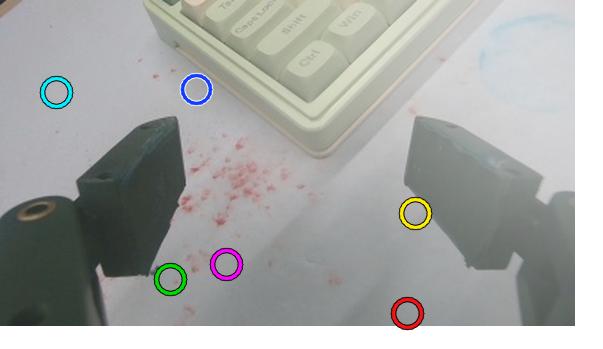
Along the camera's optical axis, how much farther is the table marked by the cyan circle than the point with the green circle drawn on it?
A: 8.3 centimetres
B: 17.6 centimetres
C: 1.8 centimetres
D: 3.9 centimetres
A: 8.3 centimetres
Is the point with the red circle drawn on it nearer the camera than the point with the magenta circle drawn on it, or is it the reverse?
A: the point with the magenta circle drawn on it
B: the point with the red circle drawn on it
B: the point with the red circle drawn on it
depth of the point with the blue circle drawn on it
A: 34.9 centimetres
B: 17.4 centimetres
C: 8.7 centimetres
B: 17.4 centimetres
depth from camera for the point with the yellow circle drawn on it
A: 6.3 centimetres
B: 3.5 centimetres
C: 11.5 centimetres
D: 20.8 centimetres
C: 11.5 centimetres
